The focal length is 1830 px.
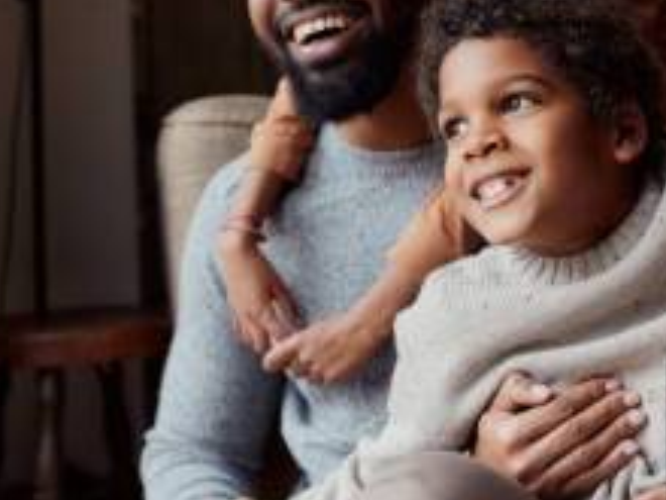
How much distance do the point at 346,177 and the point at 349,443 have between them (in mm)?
277

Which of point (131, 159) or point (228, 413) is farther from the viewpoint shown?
point (131, 159)

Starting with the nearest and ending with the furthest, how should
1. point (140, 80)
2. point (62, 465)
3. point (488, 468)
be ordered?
point (488, 468) < point (62, 465) < point (140, 80)

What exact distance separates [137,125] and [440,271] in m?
2.47

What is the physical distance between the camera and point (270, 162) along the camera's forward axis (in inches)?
73.7

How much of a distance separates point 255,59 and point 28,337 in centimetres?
137

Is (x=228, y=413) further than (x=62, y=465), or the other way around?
(x=62, y=465)

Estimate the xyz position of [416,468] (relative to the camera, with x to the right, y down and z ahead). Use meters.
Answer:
(0.06, 0.16, 1.33)

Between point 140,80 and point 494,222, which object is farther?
point 140,80

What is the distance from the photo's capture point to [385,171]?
1851 mm

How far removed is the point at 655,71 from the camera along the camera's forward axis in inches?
59.6

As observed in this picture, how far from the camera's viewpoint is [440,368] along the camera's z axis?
146 cm

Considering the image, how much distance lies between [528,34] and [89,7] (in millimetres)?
2136

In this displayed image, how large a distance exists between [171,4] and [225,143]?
183 centimetres

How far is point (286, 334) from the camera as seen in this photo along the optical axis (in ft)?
5.81

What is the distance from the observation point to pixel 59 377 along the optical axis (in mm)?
2978

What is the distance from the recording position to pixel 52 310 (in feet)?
10.5

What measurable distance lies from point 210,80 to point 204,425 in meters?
2.38

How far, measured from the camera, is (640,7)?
1.70 meters

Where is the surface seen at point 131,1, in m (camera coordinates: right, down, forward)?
(-0.40, -0.50, 3.73)

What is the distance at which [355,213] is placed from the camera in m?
1.86

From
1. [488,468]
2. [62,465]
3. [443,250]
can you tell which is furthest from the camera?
[62,465]

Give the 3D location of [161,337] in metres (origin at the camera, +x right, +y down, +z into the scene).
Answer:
(-0.28, 0.14, 3.00)
